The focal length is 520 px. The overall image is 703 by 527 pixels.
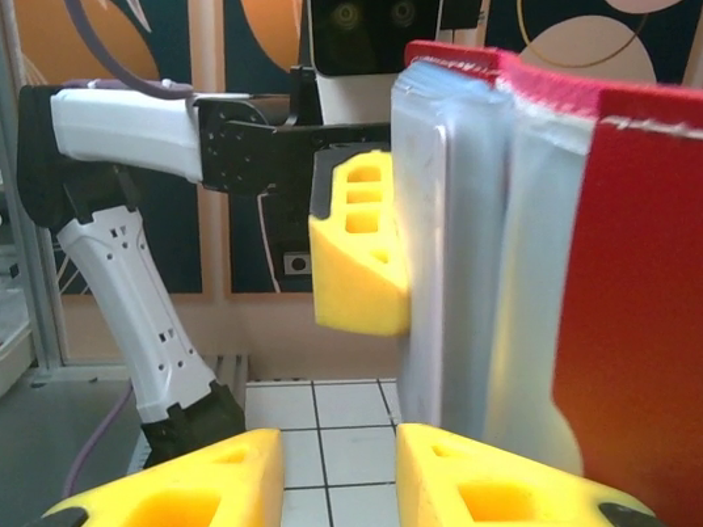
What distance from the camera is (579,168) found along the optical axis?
63 millimetres

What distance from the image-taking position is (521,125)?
0.08 m

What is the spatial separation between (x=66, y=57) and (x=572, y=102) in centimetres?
73.8

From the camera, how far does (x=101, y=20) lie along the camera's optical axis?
0.63 meters

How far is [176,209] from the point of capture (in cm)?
73.0

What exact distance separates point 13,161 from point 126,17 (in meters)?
0.24

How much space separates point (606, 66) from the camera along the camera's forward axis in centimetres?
74.9

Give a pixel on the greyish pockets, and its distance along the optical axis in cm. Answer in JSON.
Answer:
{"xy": [459, 244], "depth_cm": 9.1}

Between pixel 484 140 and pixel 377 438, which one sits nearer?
pixel 484 140

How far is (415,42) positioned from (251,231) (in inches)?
25.28

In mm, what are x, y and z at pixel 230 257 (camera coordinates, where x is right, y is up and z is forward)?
(-182, 9, 768)

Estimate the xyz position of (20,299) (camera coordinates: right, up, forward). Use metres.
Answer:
(-0.514, -0.056, 0.775)

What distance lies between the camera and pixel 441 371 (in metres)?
0.10

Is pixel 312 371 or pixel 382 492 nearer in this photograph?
pixel 382 492

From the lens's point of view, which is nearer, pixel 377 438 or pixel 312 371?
pixel 377 438

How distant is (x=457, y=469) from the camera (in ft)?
0.24

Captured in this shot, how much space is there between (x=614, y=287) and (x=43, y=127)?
0.45 m

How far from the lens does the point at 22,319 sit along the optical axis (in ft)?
2.47
